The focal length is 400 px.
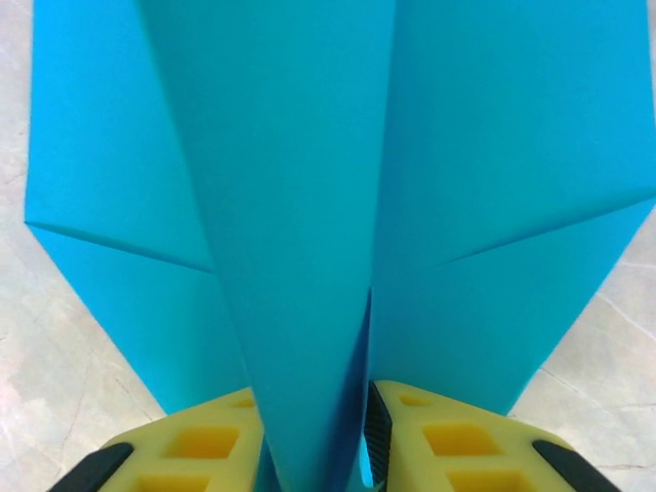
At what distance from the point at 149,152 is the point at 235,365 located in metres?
0.048

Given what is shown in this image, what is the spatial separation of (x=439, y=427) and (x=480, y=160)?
1.89 inches

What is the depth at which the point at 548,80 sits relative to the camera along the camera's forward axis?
2.76 inches

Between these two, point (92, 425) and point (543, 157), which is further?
point (92, 425)

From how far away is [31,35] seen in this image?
7.3 cm

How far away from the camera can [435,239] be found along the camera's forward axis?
3.06 inches

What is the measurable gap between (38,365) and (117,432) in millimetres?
24

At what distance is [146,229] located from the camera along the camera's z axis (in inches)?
3.20

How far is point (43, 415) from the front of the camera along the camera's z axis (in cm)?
9.7

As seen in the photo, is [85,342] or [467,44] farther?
[85,342]

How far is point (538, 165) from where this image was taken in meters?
0.074

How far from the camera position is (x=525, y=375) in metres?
0.086

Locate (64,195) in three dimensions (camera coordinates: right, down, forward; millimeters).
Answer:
(-52, -10, 80)

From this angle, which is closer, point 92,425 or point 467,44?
point 467,44

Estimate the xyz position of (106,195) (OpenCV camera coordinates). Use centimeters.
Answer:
(-4.3, -1.0, 8.0)

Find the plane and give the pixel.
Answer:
(306,205)

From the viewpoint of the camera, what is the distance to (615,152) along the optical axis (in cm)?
7.4

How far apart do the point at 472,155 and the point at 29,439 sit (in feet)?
0.401
